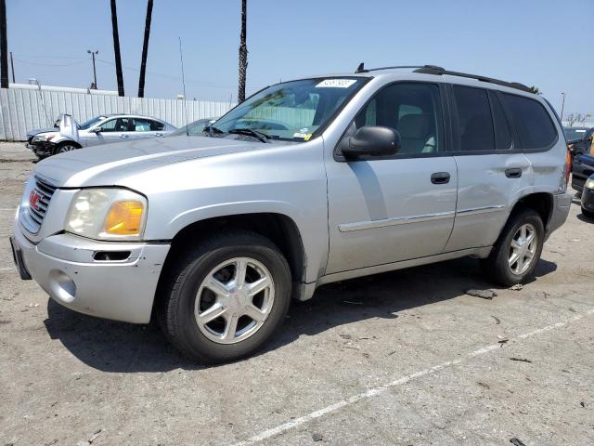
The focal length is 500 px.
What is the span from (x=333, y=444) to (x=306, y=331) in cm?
130

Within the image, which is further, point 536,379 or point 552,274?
point 552,274

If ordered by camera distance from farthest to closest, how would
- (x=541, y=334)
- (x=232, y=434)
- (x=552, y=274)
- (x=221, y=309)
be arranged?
(x=552, y=274), (x=541, y=334), (x=221, y=309), (x=232, y=434)

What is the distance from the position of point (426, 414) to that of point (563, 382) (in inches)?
41.2

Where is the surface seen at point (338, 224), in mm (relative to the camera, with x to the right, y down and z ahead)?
(275, 9, 3334)

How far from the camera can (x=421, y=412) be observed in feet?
8.81

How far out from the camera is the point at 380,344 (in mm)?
3486

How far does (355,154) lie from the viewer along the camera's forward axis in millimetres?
3330

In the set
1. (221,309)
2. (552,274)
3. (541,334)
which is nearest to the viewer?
(221,309)

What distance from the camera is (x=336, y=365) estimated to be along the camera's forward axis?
314 centimetres

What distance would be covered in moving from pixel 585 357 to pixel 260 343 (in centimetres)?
223

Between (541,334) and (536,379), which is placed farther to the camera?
(541,334)

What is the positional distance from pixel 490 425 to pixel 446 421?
223 millimetres

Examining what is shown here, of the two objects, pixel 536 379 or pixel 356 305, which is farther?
pixel 356 305

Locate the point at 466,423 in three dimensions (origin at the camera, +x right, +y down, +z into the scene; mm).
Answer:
(880, 1040, 2602)

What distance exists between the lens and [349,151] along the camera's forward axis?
3311mm

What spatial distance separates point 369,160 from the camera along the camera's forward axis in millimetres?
3457

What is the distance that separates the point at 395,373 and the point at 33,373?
2145 millimetres

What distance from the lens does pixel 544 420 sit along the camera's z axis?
8.75 feet

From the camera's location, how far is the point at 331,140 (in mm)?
3307

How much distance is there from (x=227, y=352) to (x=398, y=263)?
154 centimetres

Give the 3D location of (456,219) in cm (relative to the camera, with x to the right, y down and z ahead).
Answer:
(128, -3, 404)

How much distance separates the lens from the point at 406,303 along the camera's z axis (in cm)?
433
